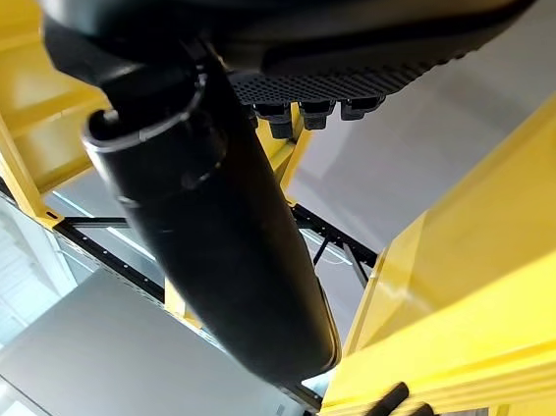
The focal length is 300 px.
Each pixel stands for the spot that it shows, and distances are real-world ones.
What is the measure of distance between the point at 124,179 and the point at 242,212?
2.2 centimetres

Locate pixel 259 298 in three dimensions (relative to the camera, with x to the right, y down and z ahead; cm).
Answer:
(-0.4, 2.2, 7.0)

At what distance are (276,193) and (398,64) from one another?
0.036 meters

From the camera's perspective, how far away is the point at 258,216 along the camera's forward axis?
0.204ft

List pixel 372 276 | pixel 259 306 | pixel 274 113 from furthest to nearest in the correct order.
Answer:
pixel 372 276, pixel 274 113, pixel 259 306

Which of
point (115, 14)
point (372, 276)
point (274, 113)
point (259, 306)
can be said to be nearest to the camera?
point (115, 14)

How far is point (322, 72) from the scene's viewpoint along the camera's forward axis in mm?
61

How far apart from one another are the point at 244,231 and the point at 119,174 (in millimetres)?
25

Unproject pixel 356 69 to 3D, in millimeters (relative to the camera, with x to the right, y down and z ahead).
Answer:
(16, -28, 61)

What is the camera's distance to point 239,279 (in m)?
0.066

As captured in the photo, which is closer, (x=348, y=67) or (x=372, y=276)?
(x=348, y=67)

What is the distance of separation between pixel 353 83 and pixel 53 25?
0.056 metres

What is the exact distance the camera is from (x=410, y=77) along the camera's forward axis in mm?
64

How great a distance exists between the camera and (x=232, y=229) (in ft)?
0.194

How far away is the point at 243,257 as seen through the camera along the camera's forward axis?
0.063m

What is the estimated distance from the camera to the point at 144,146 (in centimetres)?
5.1

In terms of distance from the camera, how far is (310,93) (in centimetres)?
7.4

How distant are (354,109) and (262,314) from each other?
0.086m

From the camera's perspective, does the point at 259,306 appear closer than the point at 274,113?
Yes

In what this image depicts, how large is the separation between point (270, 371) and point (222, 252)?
51mm

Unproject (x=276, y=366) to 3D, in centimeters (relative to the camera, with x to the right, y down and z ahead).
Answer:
(0.0, 4.7, 8.8)

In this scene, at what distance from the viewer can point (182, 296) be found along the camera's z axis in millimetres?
70

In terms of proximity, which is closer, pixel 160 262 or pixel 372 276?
pixel 160 262
